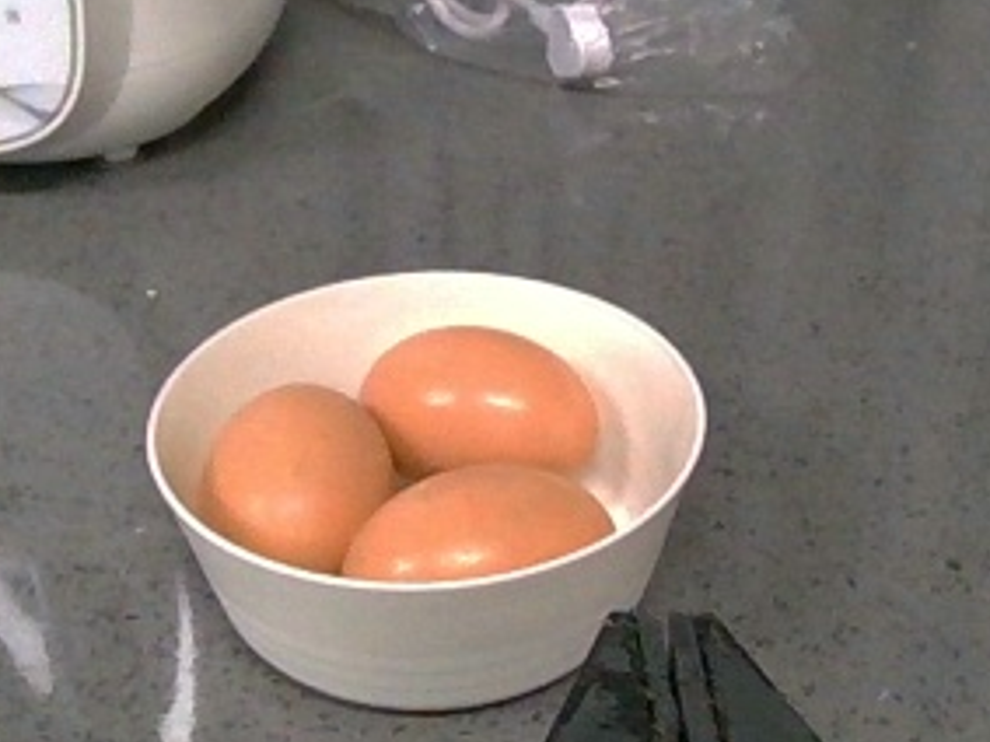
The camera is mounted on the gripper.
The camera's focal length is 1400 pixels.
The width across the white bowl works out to 11.1 cm.
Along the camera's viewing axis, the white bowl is 26.7 cm out.
